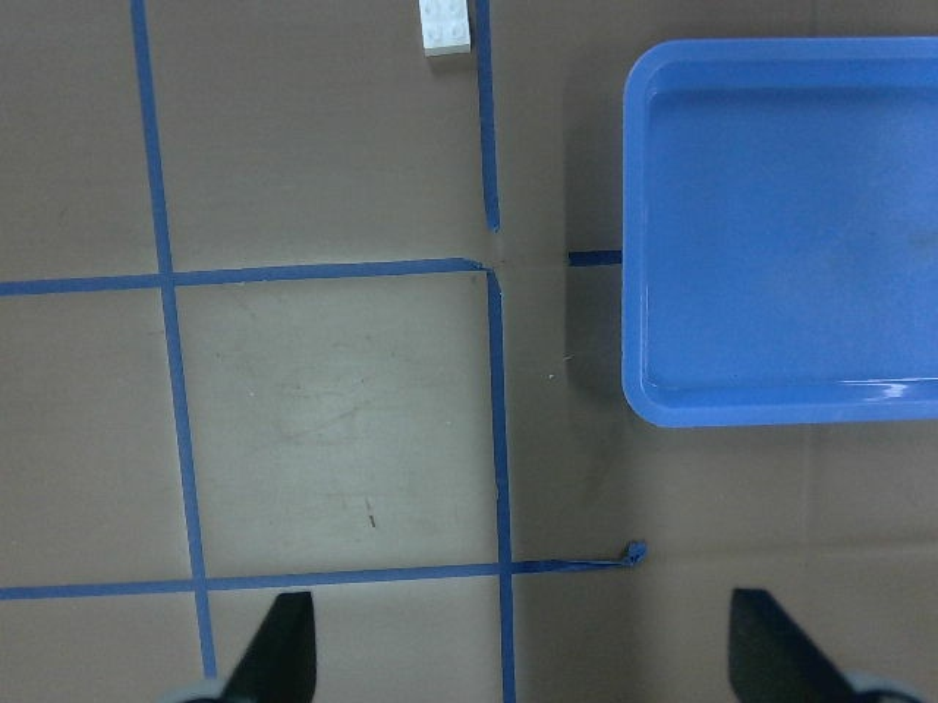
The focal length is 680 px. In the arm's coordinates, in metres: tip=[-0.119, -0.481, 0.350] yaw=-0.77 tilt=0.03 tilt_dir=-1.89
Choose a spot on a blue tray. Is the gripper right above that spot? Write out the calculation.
Blue tray: at (780, 262)
Where the gripper would land: (482, 366)
Error right in the image ≈ 0.223 m
Error up in the image ≈ 0.076 m
Image right, in the arm's axes = (cos(yaw), sin(yaw)) = (cos(-0.77), sin(-0.77)) = (0.718, -0.696)
Image up, in the arm's axes = (-sin(yaw), cos(yaw)) = (0.696, 0.718)
Move = error right × image right + error up × image up = 0.223 × (0.718, -0.696) + 0.076 × (0.696, 0.718) = (0.213, -0.101) m
Goal = tip + move = (-0.119, -0.481) + (0.213, -0.101) = (0.094, -0.582) m
Distance to move = √(0.213² + (-0.101)²) = 0.236 m
Lined up (within 0.02 m)? 0.236 ≥ 0.02, so no
